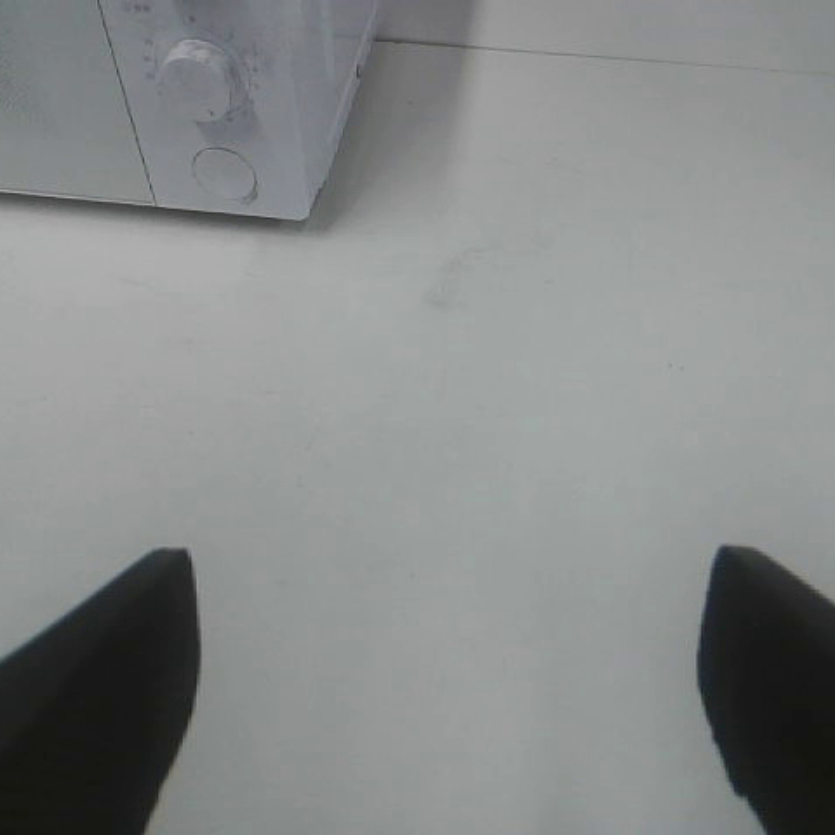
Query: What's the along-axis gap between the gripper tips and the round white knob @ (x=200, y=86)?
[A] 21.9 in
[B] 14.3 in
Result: [B] 14.3 in
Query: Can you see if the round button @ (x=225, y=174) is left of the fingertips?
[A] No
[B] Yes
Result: [B] Yes
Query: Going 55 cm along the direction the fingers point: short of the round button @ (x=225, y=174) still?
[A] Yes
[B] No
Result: [B] No
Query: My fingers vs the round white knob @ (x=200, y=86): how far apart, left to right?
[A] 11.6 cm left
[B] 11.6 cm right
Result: [A] 11.6 cm left
